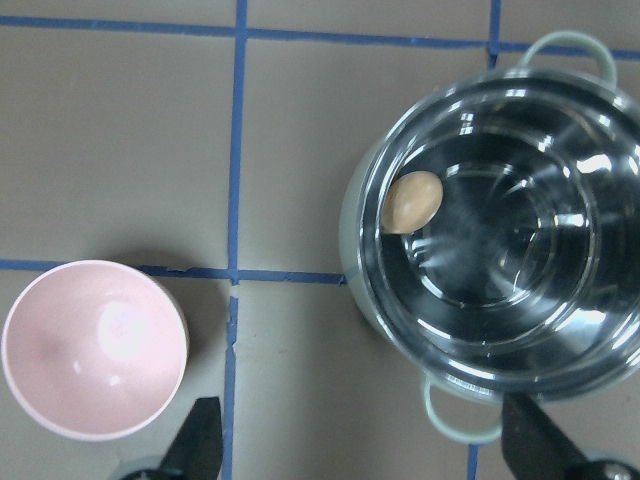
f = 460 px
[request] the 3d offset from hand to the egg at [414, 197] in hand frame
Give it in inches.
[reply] right 2.4 in, up 2.7 in, forward 9.1 in
